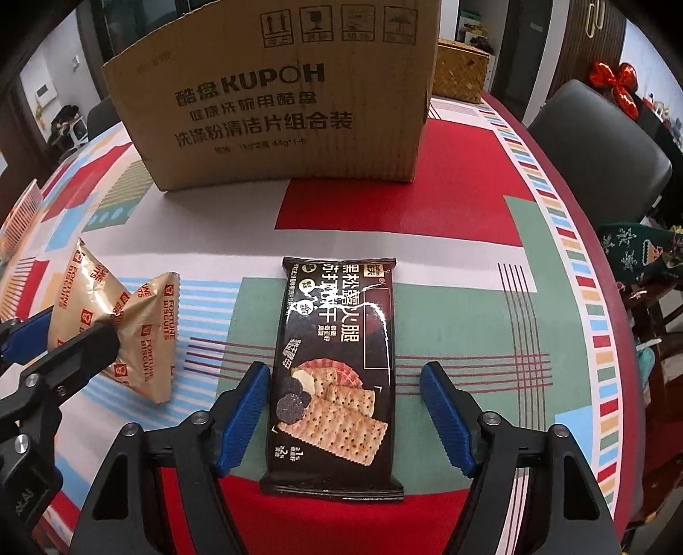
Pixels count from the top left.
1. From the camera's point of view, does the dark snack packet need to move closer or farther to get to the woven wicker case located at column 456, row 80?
Farther.
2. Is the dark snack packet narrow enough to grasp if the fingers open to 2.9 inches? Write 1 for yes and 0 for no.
1
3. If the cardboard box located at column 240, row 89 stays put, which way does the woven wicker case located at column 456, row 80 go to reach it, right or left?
Left.
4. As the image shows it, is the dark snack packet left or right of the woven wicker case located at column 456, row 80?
Left.
